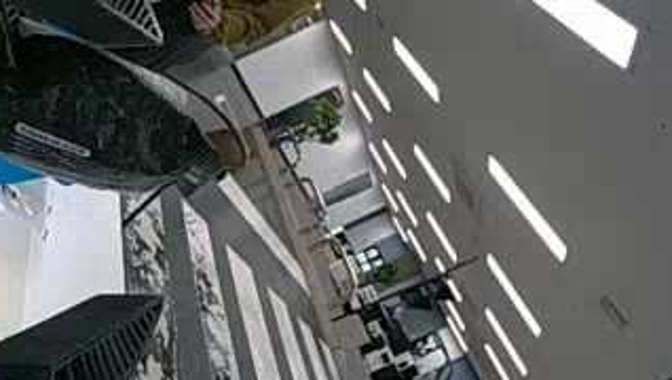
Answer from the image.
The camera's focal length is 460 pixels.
- What is the distance between the camera and the spot at (605,60)? Tell me briefly.
- Maybe 2.59 meters.
- I'd like to know which is nearer the camera: the spot at (611,262) or the spot at (305,197). Tell me briefly.
- Pretty sure it's the spot at (611,262).
- Which is more close to camera, the spot at (387,250) or the spot at (662,1)? Tell me briefly.
- It looks like the spot at (662,1) is nearer.
- Distance of the spot at (632,155) from the lens? Tell me briefly.
- Somewhere near 2.74 meters.
- is the spot at (339,66) closer than 4 meters to the camera
(yes/no)
- no
